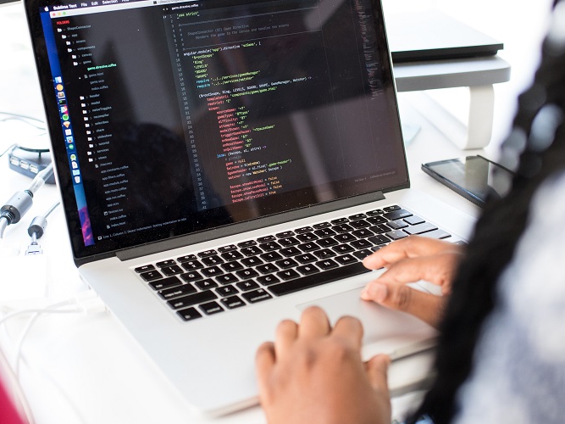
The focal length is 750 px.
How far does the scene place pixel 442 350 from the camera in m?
0.26

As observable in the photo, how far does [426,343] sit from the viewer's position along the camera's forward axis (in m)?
0.65

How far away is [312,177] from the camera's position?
915 millimetres

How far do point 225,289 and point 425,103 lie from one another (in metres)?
0.66

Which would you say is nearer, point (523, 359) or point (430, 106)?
point (523, 359)

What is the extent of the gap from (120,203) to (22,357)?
0.69 feet

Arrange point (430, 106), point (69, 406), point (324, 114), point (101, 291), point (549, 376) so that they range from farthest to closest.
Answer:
point (430, 106)
point (324, 114)
point (101, 291)
point (69, 406)
point (549, 376)

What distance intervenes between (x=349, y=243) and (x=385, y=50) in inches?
10.8

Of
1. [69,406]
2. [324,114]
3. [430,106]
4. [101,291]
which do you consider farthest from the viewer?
[430,106]

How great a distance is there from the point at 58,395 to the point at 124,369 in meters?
0.06

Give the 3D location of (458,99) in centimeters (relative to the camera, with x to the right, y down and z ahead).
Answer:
(29, -19, 128)

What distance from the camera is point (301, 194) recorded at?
91cm

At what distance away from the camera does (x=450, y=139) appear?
1.18 m

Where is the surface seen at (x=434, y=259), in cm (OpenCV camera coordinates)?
(15, 4, 73)

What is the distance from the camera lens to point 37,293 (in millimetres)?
770

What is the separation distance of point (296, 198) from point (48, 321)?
0.33 m

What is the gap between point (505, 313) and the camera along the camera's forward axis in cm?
25

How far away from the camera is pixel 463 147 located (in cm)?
115

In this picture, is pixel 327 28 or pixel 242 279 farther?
pixel 327 28

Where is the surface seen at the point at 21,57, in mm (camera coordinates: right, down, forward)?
(-605, -359, 1689)

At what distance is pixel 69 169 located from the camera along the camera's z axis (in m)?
0.79

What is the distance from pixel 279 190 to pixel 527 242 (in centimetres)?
66

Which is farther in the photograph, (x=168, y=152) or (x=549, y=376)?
(x=168, y=152)
